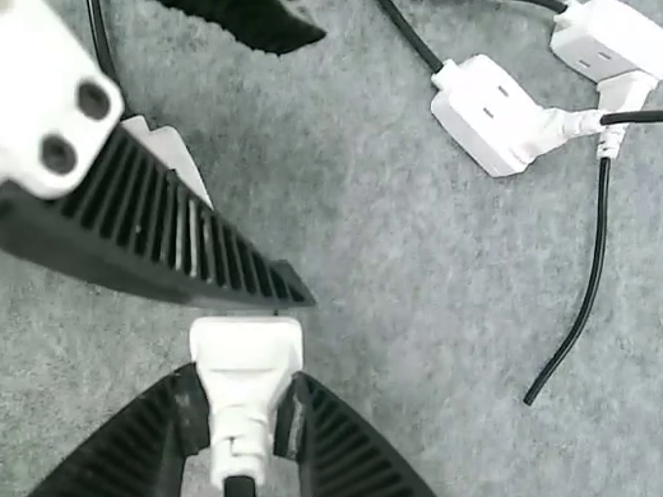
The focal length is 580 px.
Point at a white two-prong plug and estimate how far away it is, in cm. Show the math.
Location: (245, 348)
Edge pixels: (246, 317), (246, 475)
Size in the image = 475 - 317 = 158 px
Physical size ~ 3.4 cm
Distance = focal length * physical size / size in the image = 580 * 3.4 / 158 = 12.5 cm
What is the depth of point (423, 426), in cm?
28.9
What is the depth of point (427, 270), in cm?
29.1
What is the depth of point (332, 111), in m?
0.266
